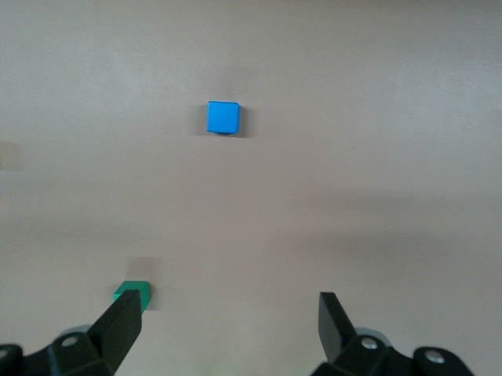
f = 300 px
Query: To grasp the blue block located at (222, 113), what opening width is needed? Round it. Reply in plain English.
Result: To grasp the blue block located at (222, 113), the gripper must open about 5 centimetres.
